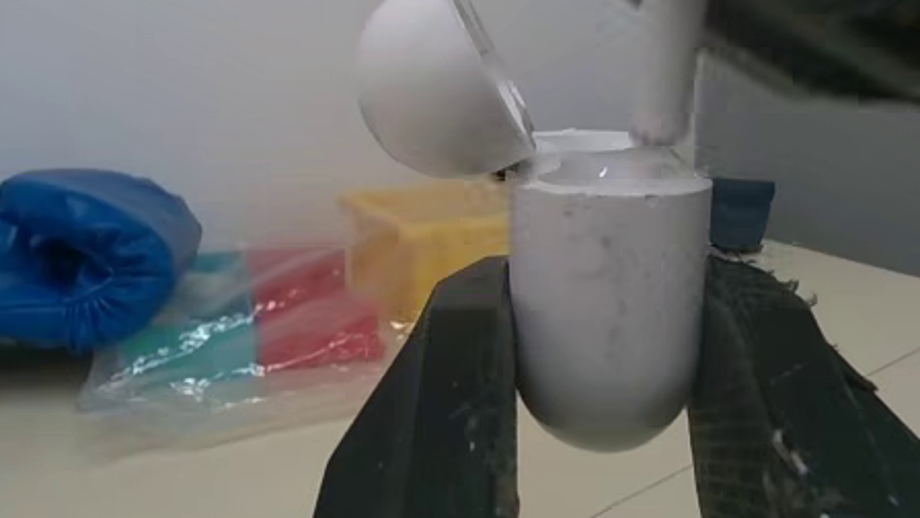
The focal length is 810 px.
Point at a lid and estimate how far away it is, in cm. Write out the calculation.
Location: (444, 114)
Edge pixels: (384, 0), (478, 174)
Apparent span = sqrt((478 - 384)**2 + (174 - 0)**2) = 198 px
Actual span ~ 2.0 cm
Depth = focal length * actual span / apparent span = 810 * 2.0 / 198 = 8.2 cm
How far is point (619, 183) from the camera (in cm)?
7.9
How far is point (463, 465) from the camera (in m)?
0.062
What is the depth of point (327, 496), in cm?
6.3
